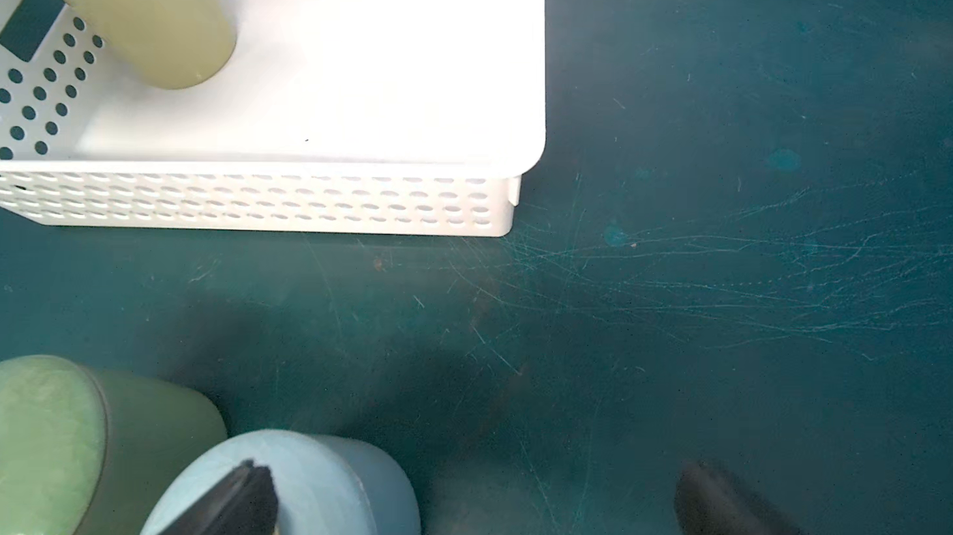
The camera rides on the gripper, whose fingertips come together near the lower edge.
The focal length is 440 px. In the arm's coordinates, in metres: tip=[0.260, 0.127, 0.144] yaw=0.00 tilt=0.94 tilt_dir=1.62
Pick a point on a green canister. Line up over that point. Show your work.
Green canister: pixel (26, 476)
Where the gripper would land: (488, 495)
Offset right in the picture ≈ -0.155 m
Offset up in the picture ≈ 0.004 m
Picture right, in the arm's axes = (cos(yaw), sin(yaw)) = (cos(0.00), sin(0.00)) = (1.000, 0.000)
Picture up, in the arm's axes = (-sin(yaw), cos(yaw)) = (0.000, 1.000)
Move = offset right * picture right + offset up * picture up = -0.155 * (1.000, 0.000) + 0.004 * (0.000, 1.000) = (-0.155, 0.004) m
Target = tip + move = (0.260, 0.127) + (-0.155, 0.004) = (0.105, 0.131) m
Length of the move = sqrt((-0.155)^2 + 0.004^2) = 0.155 m
Already lined up (within 0.02 m)? 0.155 >= 0.02, so no
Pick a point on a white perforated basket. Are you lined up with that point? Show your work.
White perforated basket: pixel (370, 115)
Where the gripper would land: (488, 495)
Offset right in the picture ≈ -0.081 m
Offset up in the picture ≈ 0.226 m
Picture right, in the arm's axes = (cos(yaw), sin(yaw)) = (cos(0.00), sin(0.00)) = (1.000, 0.000)
Picture up, in the arm's axes = (-sin(yaw), cos(yaw)) = (0.000, 1.000)
Move = offset right * picture right + offset up * picture up = -0.081 * (1.000, 0.000) + 0.226 * (0.000, 1.000) = (-0.081, 0.226) m
Target = tip + move = (0.260, 0.127) + (-0.081, 0.226) = (0.179, 0.353) m
Length of the move = sqrt((-0.081)^2 + 0.226^2) = 0.240 m
Lined up (within 0.02 m)? 0.240 >= 0.02, so no
